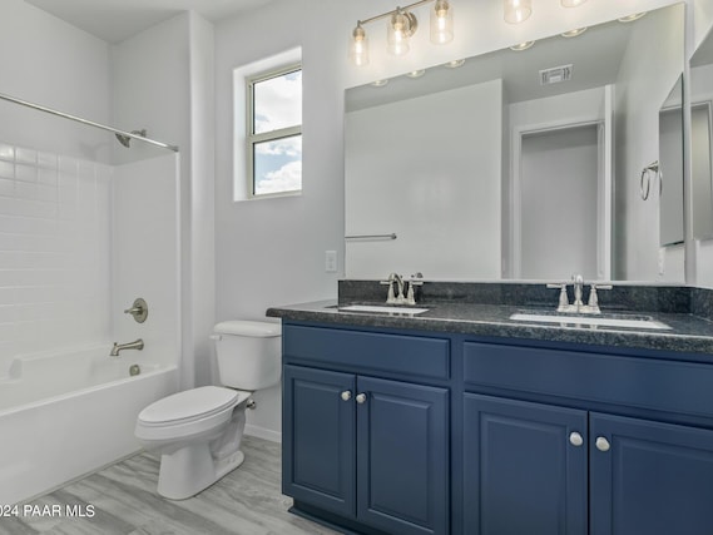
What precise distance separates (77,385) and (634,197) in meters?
3.31

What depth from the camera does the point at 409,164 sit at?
2.01m

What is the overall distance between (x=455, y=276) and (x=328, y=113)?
1.18 metres

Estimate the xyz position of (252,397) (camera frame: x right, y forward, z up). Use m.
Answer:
(-0.66, 2.57, -0.83)

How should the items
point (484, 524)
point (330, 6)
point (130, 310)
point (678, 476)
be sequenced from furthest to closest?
point (130, 310)
point (330, 6)
point (484, 524)
point (678, 476)

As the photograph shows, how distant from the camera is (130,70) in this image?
2.97m

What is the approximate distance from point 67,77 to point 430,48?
8.30 feet

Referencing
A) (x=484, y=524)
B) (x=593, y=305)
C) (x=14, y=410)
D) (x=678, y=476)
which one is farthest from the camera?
(x=14, y=410)

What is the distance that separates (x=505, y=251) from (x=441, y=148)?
0.59m

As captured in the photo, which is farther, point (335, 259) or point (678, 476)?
point (335, 259)

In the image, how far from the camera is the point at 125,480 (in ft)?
6.77

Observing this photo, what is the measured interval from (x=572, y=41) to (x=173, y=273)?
8.32 feet

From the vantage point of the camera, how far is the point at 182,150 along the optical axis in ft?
8.75

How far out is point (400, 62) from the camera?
205 cm

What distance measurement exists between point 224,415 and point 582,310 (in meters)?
1.67

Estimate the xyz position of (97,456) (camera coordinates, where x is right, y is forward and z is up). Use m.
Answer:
(-1.36, 2.16, -1.00)

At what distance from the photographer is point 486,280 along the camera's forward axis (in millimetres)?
1803

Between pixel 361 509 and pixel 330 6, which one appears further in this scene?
pixel 330 6

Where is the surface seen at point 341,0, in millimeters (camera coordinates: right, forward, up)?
(-80, 2214, 1485)

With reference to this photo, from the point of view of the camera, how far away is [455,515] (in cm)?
132

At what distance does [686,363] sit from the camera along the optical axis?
98cm

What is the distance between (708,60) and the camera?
123 cm
